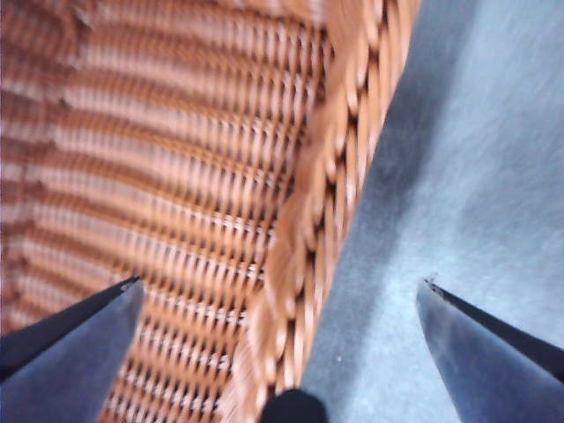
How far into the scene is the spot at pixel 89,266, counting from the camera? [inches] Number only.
8.2
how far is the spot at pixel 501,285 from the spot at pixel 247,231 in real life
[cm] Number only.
10.9
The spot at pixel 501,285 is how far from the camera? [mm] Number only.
159
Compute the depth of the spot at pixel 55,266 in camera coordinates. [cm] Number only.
21.5
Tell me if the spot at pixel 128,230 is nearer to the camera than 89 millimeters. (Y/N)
N
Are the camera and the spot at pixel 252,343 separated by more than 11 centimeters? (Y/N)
Y
